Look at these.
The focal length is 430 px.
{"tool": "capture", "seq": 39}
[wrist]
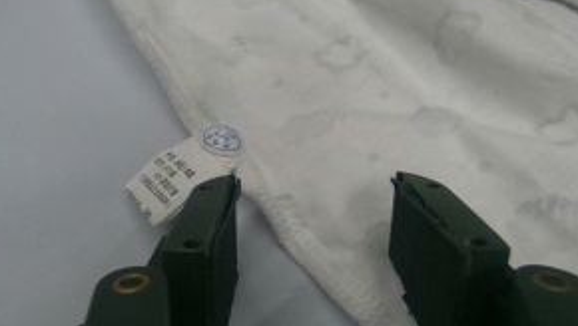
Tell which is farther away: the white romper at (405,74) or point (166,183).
the white romper at (405,74)
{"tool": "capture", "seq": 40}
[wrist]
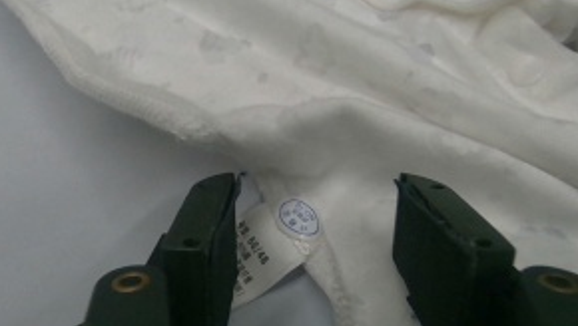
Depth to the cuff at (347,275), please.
approximately 89 millimeters
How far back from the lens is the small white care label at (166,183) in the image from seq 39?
approximately 102 millimeters
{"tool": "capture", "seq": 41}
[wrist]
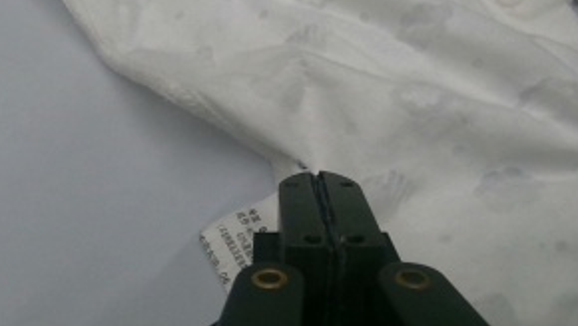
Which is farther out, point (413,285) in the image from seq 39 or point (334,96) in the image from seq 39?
point (334,96) in the image from seq 39
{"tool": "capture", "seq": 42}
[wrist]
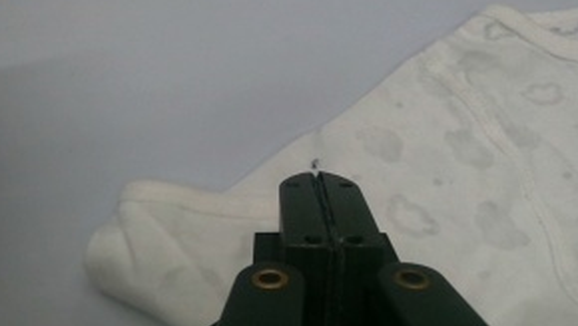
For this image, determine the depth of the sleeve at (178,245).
approximately 138 millimeters
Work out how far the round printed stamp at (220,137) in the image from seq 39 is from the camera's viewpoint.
approximately 110 millimeters
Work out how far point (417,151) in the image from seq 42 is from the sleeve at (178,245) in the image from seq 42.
approximately 102 millimeters
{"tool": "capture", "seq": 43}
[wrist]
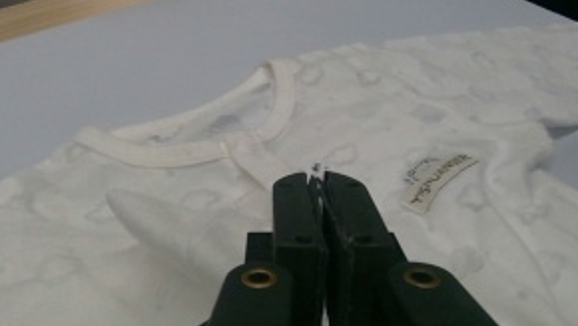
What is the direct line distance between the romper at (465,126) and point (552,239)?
approximately 76 millimeters
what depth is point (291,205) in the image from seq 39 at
approximately 99 millimeters
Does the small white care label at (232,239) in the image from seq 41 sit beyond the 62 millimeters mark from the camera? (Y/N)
Y
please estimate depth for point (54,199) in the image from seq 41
approximately 114 millimeters
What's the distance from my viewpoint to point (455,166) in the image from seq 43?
approximately 201 millimeters
